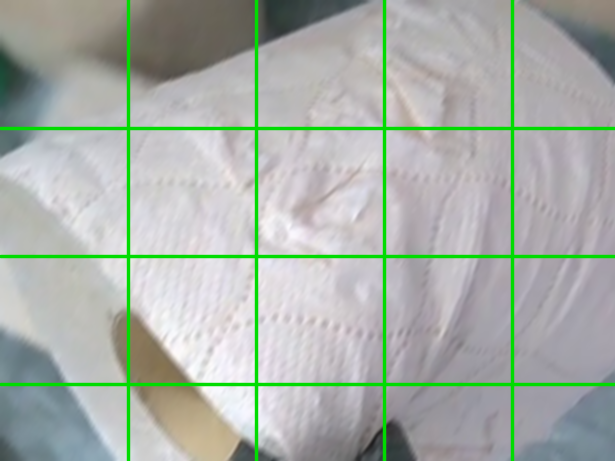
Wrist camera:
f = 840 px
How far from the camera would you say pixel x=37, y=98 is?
about 45.3 cm

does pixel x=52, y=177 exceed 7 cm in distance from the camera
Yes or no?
yes

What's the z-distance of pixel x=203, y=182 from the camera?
about 13.9 cm

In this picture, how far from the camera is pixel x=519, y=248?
about 14.5 cm

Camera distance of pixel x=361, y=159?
about 14.1 cm

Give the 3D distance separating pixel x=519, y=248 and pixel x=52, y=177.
about 8.0 cm

